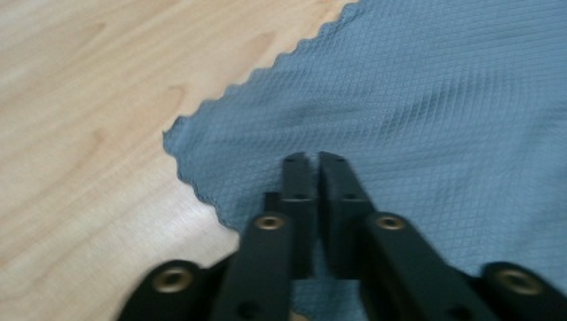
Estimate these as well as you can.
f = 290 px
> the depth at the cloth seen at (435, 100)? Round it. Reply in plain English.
10 centimetres or so.
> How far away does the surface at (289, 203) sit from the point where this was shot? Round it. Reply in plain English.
Looks like 7 centimetres.
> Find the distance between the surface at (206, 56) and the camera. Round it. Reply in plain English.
That's 14 centimetres.
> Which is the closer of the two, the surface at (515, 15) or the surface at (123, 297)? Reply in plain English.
The nearer one is the surface at (123, 297).
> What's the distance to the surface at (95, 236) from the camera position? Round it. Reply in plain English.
Somewhere near 11 centimetres.
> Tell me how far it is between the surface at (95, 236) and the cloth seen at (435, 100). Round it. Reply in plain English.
Just about 14 centimetres.
